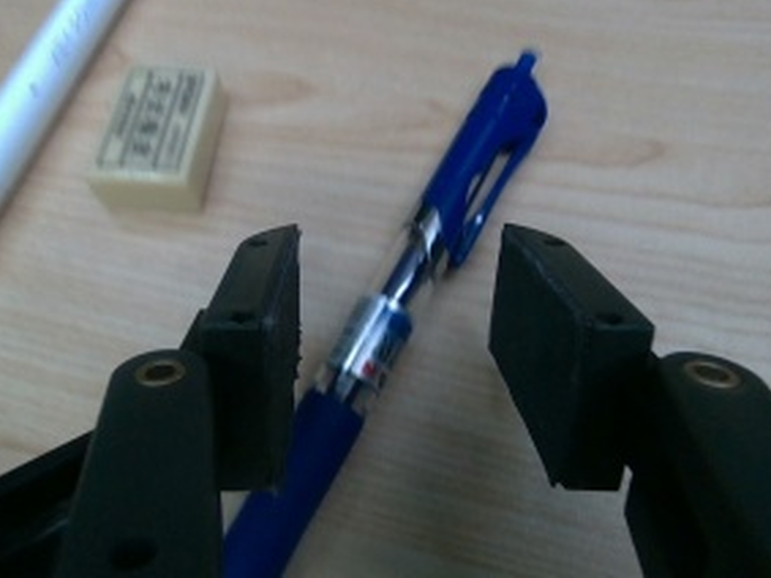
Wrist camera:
| the small cream eraser width estimate | 2.4 cm. |
| camera range to the white marker-like stick | 13.8 cm. |
| distance camera to the blue click pen | 12.4 cm. |
